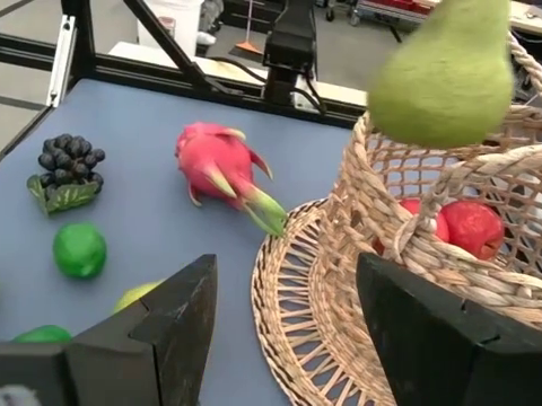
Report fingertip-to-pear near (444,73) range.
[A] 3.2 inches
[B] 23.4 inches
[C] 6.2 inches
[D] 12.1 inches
[C] 6.2 inches
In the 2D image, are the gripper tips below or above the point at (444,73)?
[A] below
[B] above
[A] below
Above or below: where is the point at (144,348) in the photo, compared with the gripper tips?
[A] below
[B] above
[A] below
